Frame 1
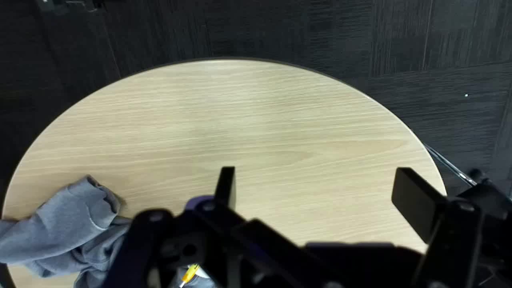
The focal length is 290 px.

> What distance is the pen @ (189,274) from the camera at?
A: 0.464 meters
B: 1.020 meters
A
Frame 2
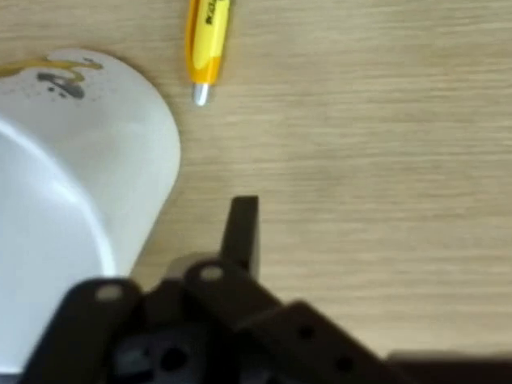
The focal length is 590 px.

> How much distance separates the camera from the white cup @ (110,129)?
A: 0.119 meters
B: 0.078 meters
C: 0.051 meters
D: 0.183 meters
D
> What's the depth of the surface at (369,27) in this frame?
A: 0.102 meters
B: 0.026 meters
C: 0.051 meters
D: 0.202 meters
D
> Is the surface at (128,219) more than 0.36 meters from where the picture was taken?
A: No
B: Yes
A
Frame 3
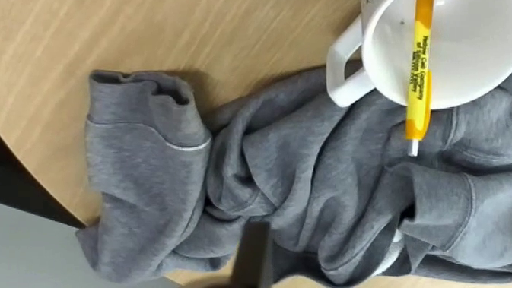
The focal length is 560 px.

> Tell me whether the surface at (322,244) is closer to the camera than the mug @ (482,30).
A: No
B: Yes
A
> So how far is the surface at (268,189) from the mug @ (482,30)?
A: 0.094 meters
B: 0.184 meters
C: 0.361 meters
B
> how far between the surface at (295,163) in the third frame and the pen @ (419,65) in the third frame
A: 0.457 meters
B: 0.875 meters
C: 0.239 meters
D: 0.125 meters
D
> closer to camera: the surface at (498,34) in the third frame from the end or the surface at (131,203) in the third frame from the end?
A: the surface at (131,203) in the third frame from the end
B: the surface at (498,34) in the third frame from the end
A
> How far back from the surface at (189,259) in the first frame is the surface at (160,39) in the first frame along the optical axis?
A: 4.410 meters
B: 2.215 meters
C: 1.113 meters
C
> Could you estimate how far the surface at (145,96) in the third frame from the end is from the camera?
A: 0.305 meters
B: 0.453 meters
B
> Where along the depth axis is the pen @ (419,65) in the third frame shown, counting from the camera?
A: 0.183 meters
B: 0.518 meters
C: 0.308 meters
C
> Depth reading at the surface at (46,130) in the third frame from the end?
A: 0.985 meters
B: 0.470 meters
B
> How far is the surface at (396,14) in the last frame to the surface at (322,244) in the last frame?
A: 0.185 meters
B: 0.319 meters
A
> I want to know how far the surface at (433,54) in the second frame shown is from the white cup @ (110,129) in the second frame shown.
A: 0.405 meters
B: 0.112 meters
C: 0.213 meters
B
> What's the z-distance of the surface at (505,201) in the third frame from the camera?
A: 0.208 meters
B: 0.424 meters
B
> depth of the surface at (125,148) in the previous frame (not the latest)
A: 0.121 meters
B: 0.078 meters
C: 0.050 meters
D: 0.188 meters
D
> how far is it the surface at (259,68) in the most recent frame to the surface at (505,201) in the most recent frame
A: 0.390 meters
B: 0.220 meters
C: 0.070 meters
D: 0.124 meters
B
